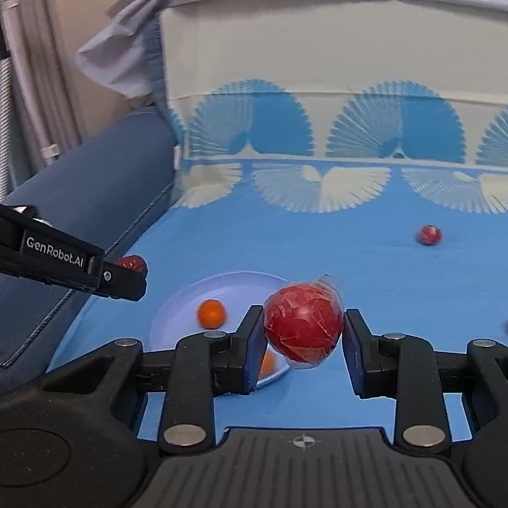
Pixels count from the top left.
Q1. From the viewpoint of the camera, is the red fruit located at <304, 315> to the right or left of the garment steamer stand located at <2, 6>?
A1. right

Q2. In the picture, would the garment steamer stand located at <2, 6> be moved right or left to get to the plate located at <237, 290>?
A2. right

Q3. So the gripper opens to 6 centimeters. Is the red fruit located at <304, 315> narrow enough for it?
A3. yes

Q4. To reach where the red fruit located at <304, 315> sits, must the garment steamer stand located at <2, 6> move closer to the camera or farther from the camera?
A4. closer

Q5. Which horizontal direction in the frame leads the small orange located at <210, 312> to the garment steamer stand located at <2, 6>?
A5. left

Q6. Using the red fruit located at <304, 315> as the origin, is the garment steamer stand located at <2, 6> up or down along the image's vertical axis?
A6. up

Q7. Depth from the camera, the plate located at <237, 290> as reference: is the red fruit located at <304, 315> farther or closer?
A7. closer

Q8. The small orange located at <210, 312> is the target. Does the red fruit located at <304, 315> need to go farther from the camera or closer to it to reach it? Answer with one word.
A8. farther

